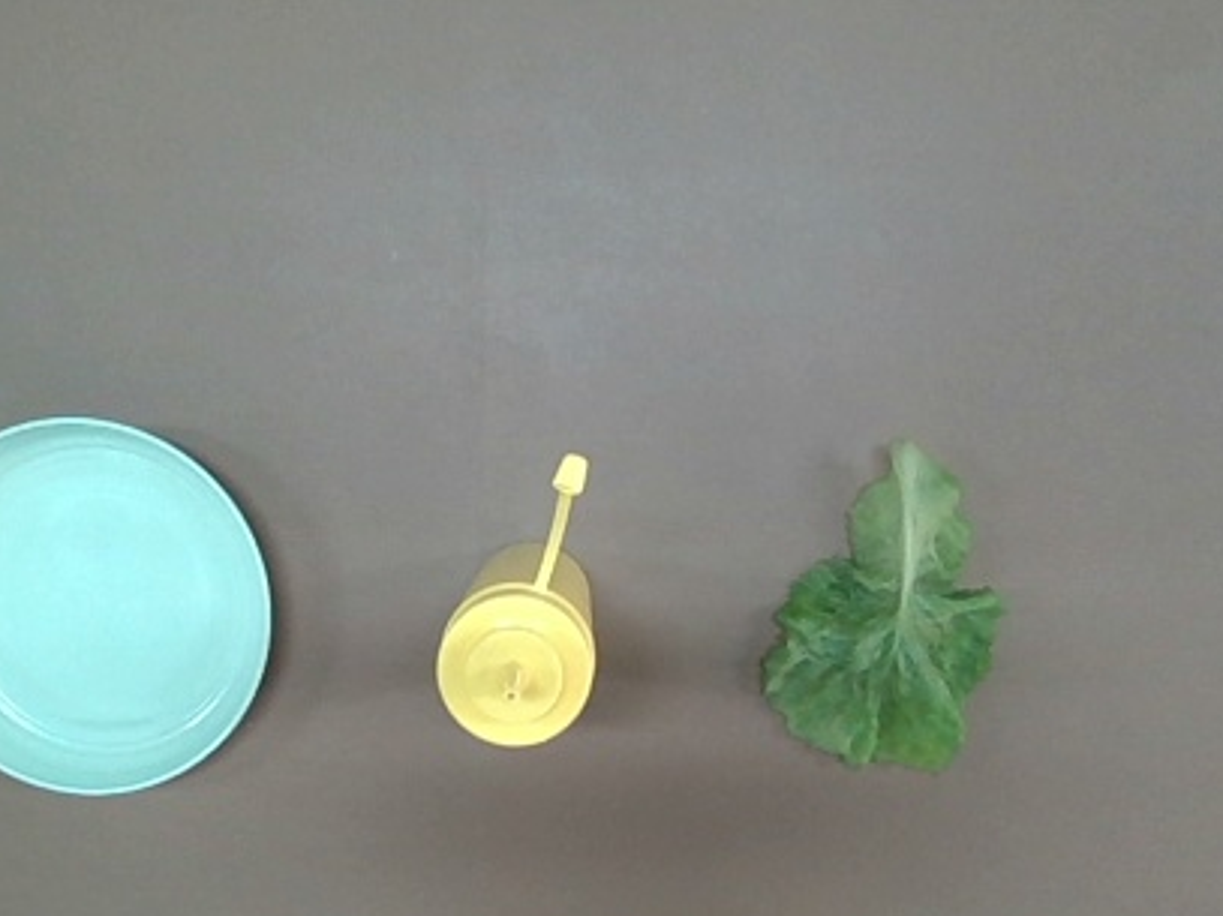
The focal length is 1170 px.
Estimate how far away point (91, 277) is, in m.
0.60
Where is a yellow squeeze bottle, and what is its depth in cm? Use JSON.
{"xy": [518, 644], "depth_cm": 44.8}
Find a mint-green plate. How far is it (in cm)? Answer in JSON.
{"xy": [82, 608], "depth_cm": 61.7}
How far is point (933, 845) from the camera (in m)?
0.63
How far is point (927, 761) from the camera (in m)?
0.62
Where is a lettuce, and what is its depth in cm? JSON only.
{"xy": [884, 647], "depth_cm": 59.9}
